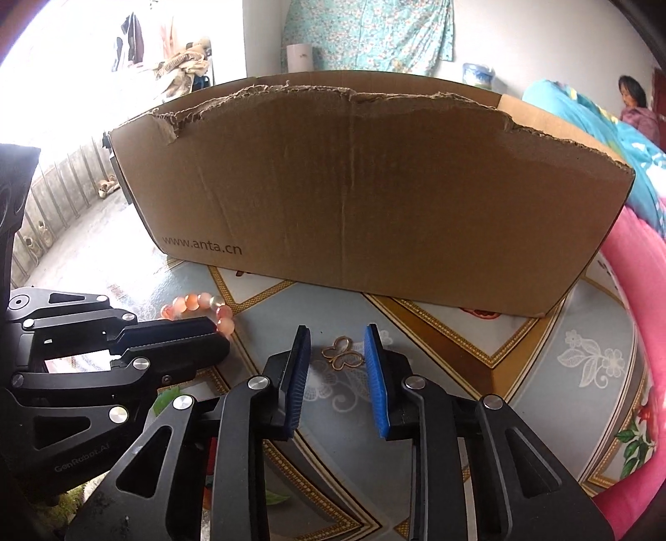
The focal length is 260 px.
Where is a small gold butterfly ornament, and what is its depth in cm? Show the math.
Location: (342, 354)
Edges: (330, 365), (352, 350)
Span in pixels = sqrt((352 - 330)**2 + (365 - 350)**2) = 27 px
Physical span ~ 1.3 cm
Depth = focal length * physical span / span in pixels = 260 * 1.3 / 27 = 12.5 cm
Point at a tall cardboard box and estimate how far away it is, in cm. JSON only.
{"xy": [375, 187], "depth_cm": 9.6}
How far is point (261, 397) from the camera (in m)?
0.072
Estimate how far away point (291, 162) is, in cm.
9.5
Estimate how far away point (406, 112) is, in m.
0.071
